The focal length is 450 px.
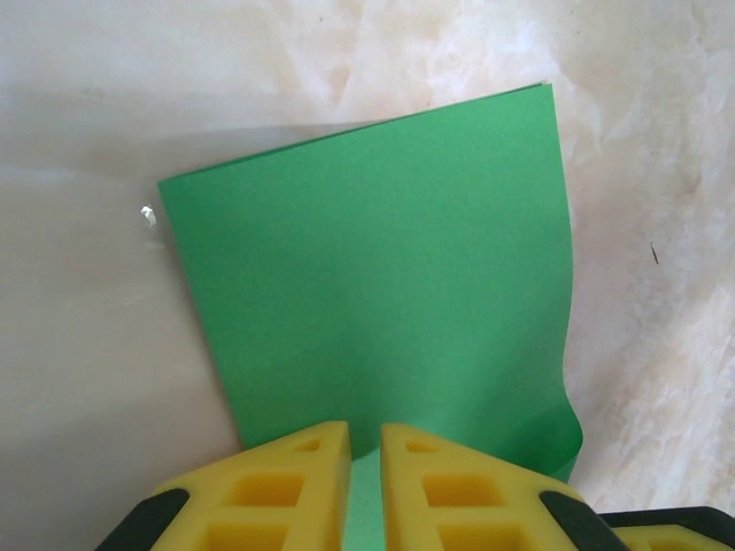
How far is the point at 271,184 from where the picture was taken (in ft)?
0.240

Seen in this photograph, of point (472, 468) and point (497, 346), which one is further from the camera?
point (497, 346)

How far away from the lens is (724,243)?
199 millimetres

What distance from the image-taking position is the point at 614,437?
0.560 ft

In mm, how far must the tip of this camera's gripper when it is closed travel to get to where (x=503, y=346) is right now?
47

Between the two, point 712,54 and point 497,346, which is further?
point 712,54

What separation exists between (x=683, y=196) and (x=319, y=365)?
0.158 meters

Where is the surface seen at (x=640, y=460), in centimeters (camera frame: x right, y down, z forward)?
(11.9, 7.7, 18.9)

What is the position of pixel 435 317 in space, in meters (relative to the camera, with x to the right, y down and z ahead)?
(0.017, 0.008, 0.101)

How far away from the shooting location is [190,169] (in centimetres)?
6.6

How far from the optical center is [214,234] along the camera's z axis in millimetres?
70

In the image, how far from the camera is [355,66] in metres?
0.079

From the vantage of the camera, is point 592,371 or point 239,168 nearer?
point 239,168

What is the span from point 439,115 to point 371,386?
0.057 metres

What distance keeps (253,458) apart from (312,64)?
0.216 ft

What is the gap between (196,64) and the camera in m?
0.064

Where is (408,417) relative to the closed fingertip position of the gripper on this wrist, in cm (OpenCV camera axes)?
(1.0, -0.3, 0.9)

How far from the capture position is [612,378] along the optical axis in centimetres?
16.0

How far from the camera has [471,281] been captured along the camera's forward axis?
0.106m

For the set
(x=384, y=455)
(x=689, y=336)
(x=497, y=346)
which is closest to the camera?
(x=384, y=455)

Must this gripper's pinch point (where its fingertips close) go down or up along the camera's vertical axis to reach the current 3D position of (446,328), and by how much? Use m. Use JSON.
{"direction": "up", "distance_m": 0.023}

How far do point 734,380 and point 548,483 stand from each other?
25.2 centimetres

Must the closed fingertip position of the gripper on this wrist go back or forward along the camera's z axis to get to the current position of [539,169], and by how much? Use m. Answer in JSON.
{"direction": "forward", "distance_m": 0.018}

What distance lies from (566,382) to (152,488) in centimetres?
12.1

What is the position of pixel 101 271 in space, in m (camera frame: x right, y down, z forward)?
(-0.036, -0.001, 0.062)

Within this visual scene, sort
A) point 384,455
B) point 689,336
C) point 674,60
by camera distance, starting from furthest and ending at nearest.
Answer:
point 689,336
point 674,60
point 384,455

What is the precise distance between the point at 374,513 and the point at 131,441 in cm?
5.8
